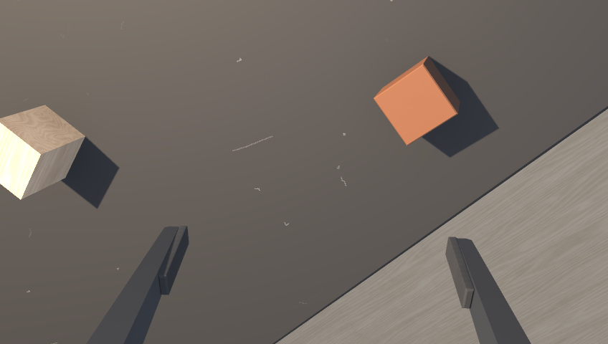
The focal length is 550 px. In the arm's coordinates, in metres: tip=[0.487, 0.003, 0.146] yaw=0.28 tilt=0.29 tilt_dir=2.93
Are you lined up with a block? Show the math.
Block: at (36, 150)
Going straight down, the gripper lands at: (390, 120)
Error right in the picture ≈ -0.240 m
Error up in the picture ≈ -0.041 m
Picture right, in the arm's axes = (cos(yaw), sin(yaw)) = (cos(0.28), sin(0.28)) = (0.961, 0.276)
Picture up, in the arm's axes = (-sin(yaw), cos(yaw)) = (-0.276, 0.961)
Move = error right × picture right + error up × picture up = -0.240 × (0.961, 0.276) + (-0.041) × (-0.276, 0.961) = (-0.219, -0.106) m
New position = tip + move = (0.487, 0.003) + (-0.219, -0.106) = (0.268, -0.103) m
Distance to move = √((-0.219)² + (-0.106)²) = 0.243 m
Lined up (within 0.02 m)? 0.243 ≥ 0.02, so no
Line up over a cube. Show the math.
Cube: at (418, 101)
Going straight down, the gripper lands at: (390, 120)
Error right in the picture ≈ 0.014 m
Error up in the picture ≈ 0.013 m
Picture right, in the arm's axes = (cos(yaw), sin(yaw)) = (cos(0.28), sin(0.28)) = (0.961, 0.276)
Picture up, in the arm's axes = (-sin(yaw), cos(yaw)) = (-0.276, 0.961)
Move = error right × picture right + error up × picture up = 0.014 × (0.961, 0.276) + 0.013 × (-0.276, 0.961) = (0.010, 0.016) m
New position = tip + move = (0.487, 0.003) + (0.010, 0.016) = (0.497, 0.019) m
Distance to move = √(0.010² + 0.016²) = 0.019 m
Lined up already (within 0.02 m)? 0.019 < 0.02, so yes
